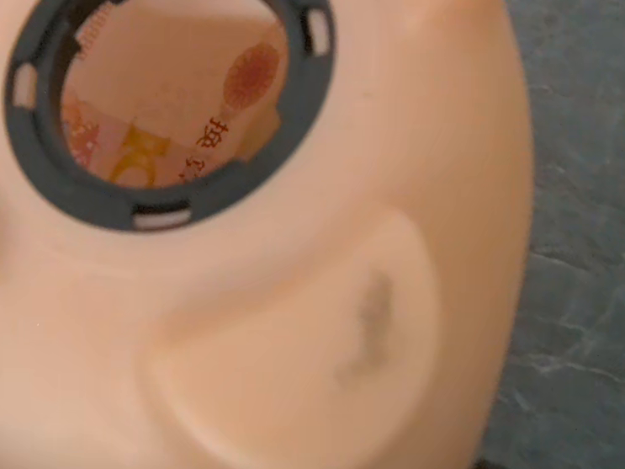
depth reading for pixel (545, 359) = 6 inches
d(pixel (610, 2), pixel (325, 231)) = 5 inches
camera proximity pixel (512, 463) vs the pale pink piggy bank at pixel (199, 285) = the pale pink piggy bank at pixel (199, 285)
